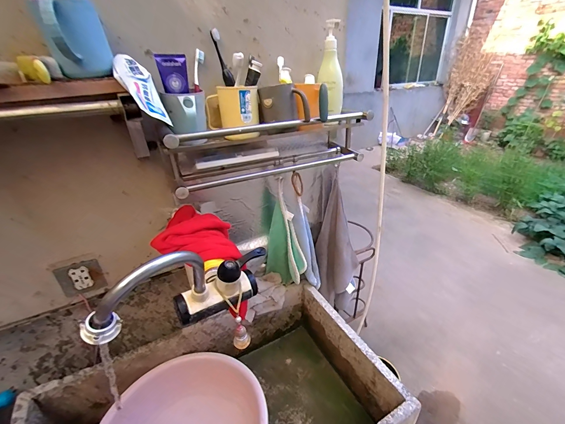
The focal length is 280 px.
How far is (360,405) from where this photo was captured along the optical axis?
76.2cm

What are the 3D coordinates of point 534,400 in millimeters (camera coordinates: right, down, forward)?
(1318, 984, 1347)

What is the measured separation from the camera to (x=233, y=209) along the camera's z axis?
78.9cm

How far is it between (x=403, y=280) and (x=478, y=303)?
58.0 centimetres

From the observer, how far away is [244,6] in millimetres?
610

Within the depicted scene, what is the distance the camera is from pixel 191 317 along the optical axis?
499 millimetres

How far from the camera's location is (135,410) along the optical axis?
71.3 cm

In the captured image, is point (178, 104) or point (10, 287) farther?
point (10, 287)

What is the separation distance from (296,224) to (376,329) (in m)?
1.336

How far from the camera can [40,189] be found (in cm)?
60.8

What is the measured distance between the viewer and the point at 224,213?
78.0 centimetres

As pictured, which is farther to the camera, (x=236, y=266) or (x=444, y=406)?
(x=444, y=406)

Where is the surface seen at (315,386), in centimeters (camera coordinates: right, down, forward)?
(10.3, 52.7, 82.2)

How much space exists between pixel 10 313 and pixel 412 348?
6.117 ft

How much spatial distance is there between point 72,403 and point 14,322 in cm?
23.8

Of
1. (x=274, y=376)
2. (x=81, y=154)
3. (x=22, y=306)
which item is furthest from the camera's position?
(x=274, y=376)

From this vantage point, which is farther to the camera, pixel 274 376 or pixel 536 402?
pixel 536 402

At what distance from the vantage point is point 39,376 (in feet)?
2.341

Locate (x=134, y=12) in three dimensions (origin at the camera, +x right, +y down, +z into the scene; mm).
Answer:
(-276, -374, 557)

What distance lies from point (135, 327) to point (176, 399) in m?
0.222

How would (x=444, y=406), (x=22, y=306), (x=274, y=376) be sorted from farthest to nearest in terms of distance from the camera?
(x=444, y=406) > (x=274, y=376) > (x=22, y=306)

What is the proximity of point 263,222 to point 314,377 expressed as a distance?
19.88 inches

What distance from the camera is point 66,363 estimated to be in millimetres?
736
